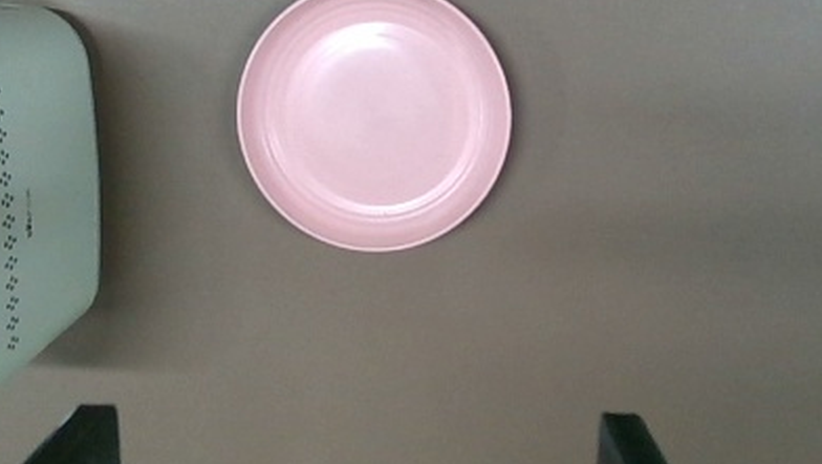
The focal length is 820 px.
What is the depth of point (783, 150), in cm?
59.4
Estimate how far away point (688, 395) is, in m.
0.634
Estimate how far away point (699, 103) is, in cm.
59.2
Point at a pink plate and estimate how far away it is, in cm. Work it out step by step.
Position in the image: (374, 108)
Edges: (277, 18), (471, 212)
Apparent size = sqrt((471 - 277)**2 + (212 - 18)**2) = 274 px
Physical size ~ 20.0 cm
Distance from the camera = focal length * physical size / apparent size = 820 * 20.0 / 274 = 59.9 cm
